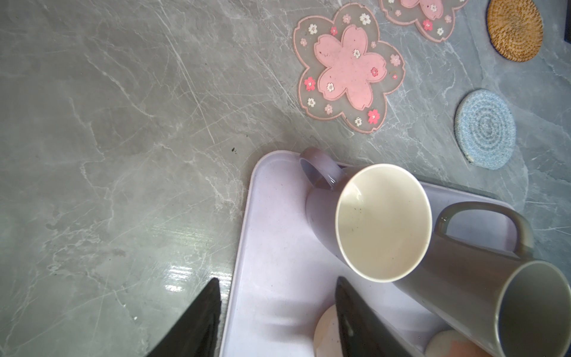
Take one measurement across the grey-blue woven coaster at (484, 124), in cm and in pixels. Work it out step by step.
Real size ≈ 10.5 cm
Opposite edges: (485, 89), (485, 167)
Size in pixels = 167 − 89 = 78 px
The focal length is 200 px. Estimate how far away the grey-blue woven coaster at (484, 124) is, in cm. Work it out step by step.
Distance = focal length × real size / size in pixels = 200 × 10.5 / 78 = 26.9 cm
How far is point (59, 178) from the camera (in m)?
0.19
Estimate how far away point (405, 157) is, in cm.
26.6
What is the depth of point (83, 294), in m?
0.20
